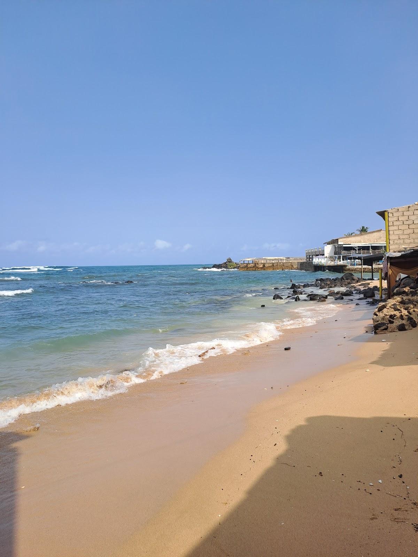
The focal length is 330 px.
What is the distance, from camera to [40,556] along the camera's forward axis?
2.58 metres

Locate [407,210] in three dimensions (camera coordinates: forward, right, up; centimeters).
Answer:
(1611, 963, 332)

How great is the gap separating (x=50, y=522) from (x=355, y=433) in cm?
319

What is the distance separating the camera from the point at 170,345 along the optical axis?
10.1 m

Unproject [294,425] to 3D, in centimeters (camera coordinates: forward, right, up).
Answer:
(416, 107, -184)

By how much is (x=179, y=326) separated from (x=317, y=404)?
9666 millimetres

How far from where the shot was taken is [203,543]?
8.19 ft

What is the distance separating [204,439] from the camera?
13.9 feet

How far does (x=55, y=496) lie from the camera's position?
332cm

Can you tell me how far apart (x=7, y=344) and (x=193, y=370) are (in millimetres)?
6928

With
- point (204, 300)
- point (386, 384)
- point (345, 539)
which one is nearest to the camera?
point (345, 539)

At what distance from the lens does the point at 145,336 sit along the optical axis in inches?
477

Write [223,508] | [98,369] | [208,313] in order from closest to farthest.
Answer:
[223,508]
[98,369]
[208,313]

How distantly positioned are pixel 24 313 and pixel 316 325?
50.2 ft

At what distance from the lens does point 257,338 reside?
10906 millimetres

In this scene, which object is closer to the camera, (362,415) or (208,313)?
(362,415)

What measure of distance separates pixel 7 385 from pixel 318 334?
29.5 feet

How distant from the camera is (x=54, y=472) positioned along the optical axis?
3.81 m

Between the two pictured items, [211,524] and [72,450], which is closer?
[211,524]

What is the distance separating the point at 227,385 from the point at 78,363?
433 cm

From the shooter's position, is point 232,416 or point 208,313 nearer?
point 232,416

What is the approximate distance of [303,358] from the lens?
8133mm

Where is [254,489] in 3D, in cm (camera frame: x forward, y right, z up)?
(302, 41, -192)
